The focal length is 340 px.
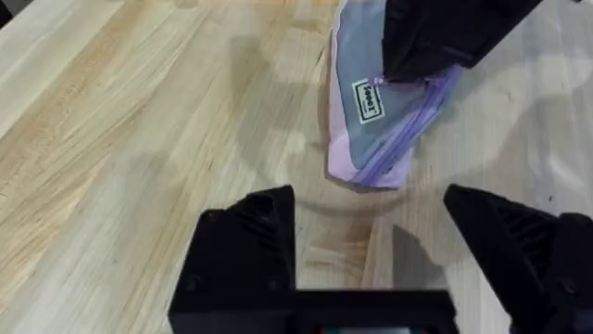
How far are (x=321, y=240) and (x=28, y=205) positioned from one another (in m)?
0.227

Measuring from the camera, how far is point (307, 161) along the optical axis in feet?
0.991

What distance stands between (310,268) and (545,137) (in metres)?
0.280

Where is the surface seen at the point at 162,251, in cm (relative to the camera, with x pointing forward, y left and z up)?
(25.1, 9.8, -6.1)

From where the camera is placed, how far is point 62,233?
0.251m

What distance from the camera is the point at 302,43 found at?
37.5cm

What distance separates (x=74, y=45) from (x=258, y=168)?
0.232m

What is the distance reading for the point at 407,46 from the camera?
20.4 cm

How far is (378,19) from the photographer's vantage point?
282mm

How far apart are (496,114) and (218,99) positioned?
0.286 m

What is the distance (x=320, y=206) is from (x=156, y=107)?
0.178 m

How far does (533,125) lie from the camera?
350mm

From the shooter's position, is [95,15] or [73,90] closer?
[73,90]

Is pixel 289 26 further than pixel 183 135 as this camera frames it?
Yes

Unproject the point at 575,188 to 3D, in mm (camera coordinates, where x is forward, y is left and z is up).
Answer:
(317, -265, -17)

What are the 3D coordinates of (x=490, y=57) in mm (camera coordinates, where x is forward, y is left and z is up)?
(395, -230, 132)

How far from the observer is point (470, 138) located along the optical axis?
0.333m

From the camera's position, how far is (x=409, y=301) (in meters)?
0.113

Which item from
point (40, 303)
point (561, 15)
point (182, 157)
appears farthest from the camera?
point (561, 15)

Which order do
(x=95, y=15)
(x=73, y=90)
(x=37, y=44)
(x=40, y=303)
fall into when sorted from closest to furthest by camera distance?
1. (x=40, y=303)
2. (x=73, y=90)
3. (x=37, y=44)
4. (x=95, y=15)

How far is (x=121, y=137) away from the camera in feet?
0.967

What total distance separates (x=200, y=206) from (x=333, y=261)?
11.4 centimetres

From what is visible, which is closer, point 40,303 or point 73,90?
point 40,303
